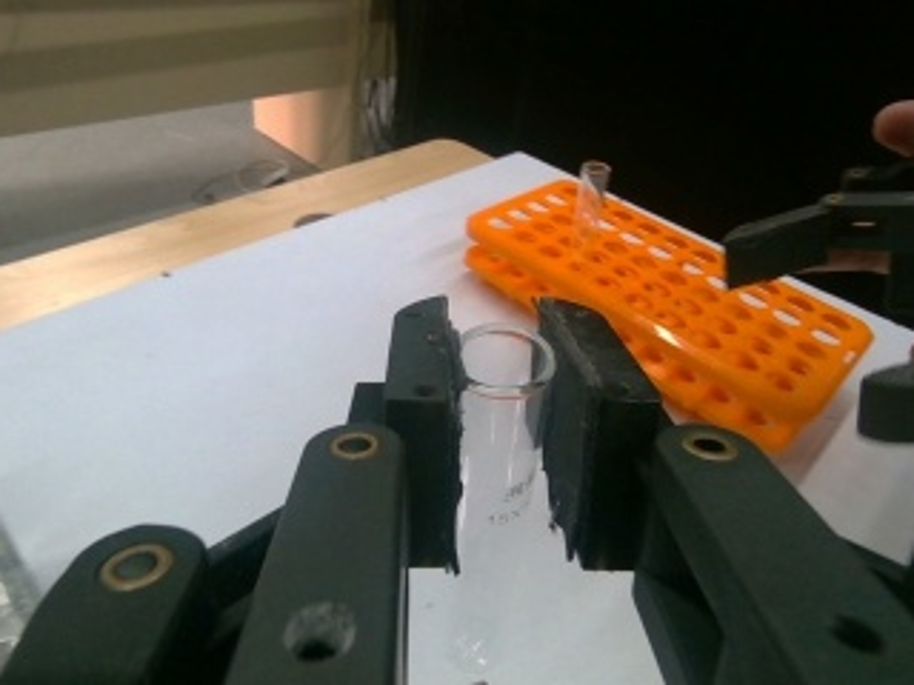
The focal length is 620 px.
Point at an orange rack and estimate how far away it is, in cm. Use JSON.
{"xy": [749, 349], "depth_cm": 34.8}
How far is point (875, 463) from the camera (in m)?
0.354
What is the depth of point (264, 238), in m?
0.507
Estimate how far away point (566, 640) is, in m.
0.257
